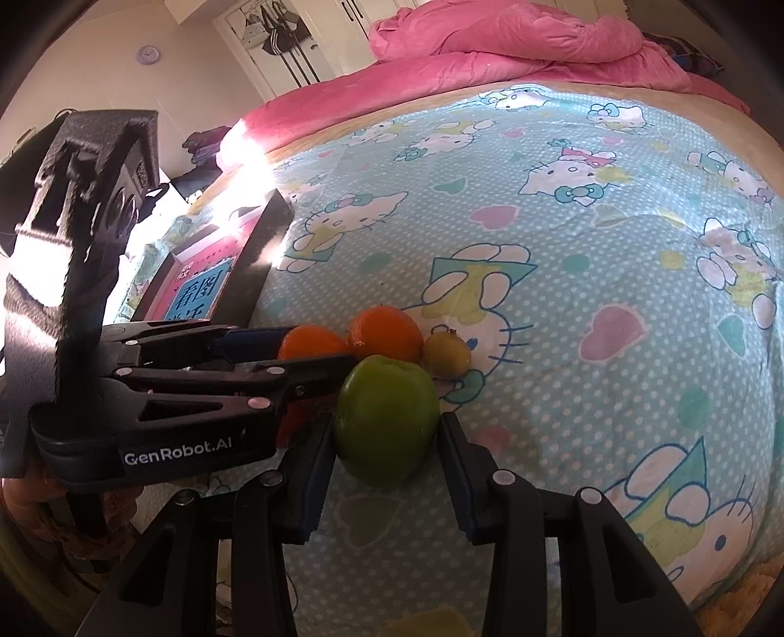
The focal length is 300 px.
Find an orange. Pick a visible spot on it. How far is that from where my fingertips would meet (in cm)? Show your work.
Where the fingertips would meet: at (391, 425), depth ≈ 12.9 cm
Orange: at (385, 330), depth ≈ 13.7 cm
Forward = object depth - fingertip depth = 13.7 - 12.9 = 0.8 cm
Right of the fingertips ≈ -0.3 cm
Down from the fingertips ≈ -4.2 cm
Straight-line distance = sqrt(forward^2 + right^2 + down^2) = sqrt(0.8^2 + (-0.3)^2 + (-4.2)^2) = 4.3 cm
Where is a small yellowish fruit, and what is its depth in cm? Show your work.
Position in the image: (445, 352)
Edge pixels: (423, 354), (471, 354)
Apparent span = 471 - 423 = 48 px
Physical span ≈ 2.2 cm
Depth = focal length * physical span / apparent span = 300 * 2.2 / 48 = 13.8 cm
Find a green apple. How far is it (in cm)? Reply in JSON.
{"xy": [387, 401], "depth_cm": 10.0}
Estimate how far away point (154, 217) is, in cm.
108.5
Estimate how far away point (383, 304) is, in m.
0.181
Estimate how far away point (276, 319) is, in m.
0.209
